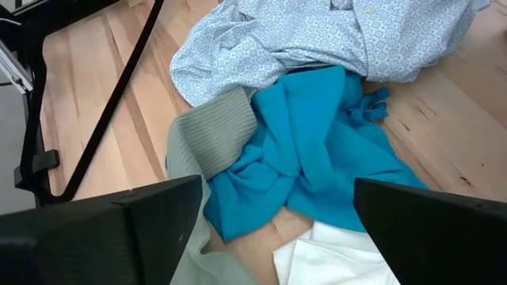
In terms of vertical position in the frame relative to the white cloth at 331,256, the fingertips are further up.
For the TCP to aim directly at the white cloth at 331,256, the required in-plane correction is 59 mm right and 122 mm down.
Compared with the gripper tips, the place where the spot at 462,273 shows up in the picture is lower.
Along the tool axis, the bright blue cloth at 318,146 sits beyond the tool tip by 126 mm.
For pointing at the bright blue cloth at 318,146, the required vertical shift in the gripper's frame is down.
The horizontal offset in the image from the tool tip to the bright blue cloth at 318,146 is 47 mm right.
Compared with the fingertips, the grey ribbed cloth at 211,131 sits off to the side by 56 mm left.
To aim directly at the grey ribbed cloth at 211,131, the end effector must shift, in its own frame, down.
